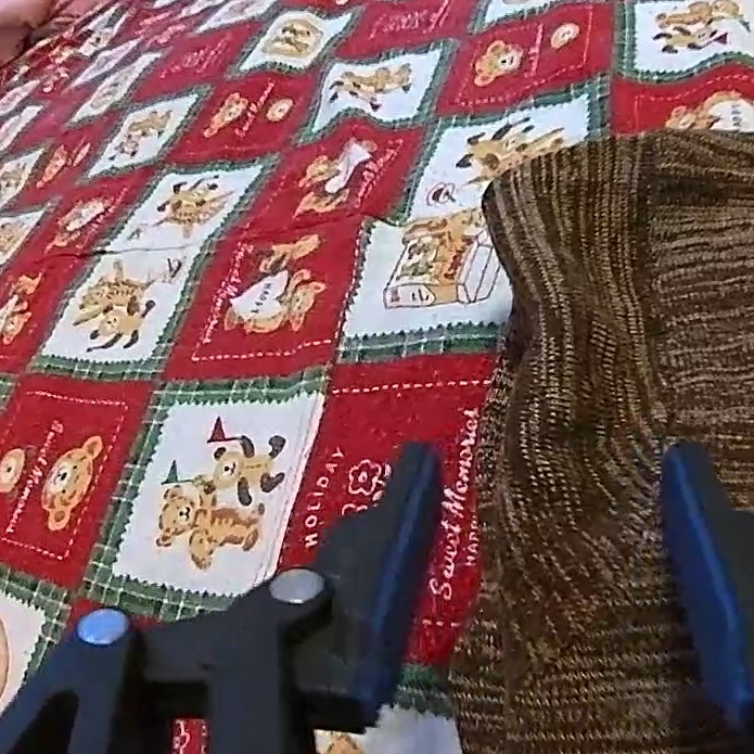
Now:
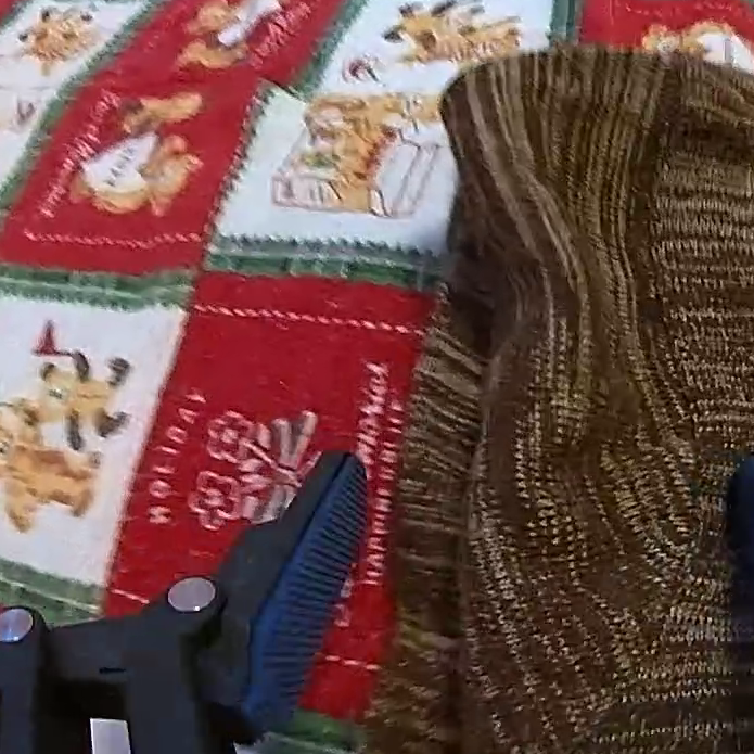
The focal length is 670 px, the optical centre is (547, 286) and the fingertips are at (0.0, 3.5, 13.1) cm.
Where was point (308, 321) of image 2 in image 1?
[417, 388]
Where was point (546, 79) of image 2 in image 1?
[551, 172]
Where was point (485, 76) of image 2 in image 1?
[506, 180]
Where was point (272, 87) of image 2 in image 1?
[373, 220]
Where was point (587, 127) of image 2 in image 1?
[590, 201]
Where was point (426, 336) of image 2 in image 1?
[494, 377]
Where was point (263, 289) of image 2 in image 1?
[381, 370]
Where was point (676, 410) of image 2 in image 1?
[662, 384]
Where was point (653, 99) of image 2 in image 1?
[636, 169]
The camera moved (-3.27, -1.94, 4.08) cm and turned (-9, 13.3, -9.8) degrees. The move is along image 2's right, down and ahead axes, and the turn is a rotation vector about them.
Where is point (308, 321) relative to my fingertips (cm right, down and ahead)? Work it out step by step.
Same point in image 1: (417, 388)
Lens distortion: small
Without the rotation = (417, 388) rotated by (9, -13.3, 9.8) degrees = (239, 247)
Shift in y = 247 - 321 = -74 px
Pixels from centre = 247 - 286 = -39 px
Depth = (focal length * move down - pixels from centre * move ahead) / shift = (670 * (-1.94) - (-39) * 4.08) / (-74) = (-1299.8 - (-159.12)) / (-74) = -1140.68 / (-74) = 15.4 cm
Right of the camera ≈ -5.7 cm
Down from the camera ≈ 0.9 cm
Offset = (right, down, depth) - fingertips = (-5.7, 0.9, 15.4) - (0.0, 3.5, 13.1) = (-5.7, -2.6, 2.3) cm
Between the fingers? no
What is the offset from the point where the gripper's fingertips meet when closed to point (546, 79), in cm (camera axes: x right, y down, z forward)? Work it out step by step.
Same point in image 1: (551, 172)
Lens distortion: small
Without the rotation = (551, 172) rotated by (9, -13.3, 9.8) degrees = (421, 45)
Shift in x = 421 - 546 = -125 px
Pixels from centre = 421 - 547 = -126 px
Depth = (focal length * move right - pixels from centre * move ahead) / shift = (670 * (-3.27) - (-126) * 4.08) / (-125) = (-2190.9 - (-514.08)) / (-125) = -1676.82 / (-125) = 13.4 cm
Right of the camera ≈ 0.0 cm
Down from the camera ≈ -4.3 cm
Offset = (right, down, depth) - fingertips = (0.0, -4.3, 13.4) - (0.0, 3.5, 13.1) = (0.0, -7.8, 0.3) cm
Between the fingers? no
